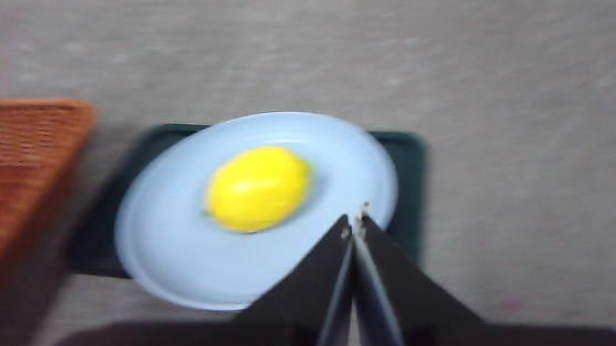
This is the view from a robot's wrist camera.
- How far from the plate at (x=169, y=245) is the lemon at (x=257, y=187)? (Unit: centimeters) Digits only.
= 8.2
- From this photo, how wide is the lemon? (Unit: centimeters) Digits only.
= 7.2
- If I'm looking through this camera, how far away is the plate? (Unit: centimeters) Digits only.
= 36.2
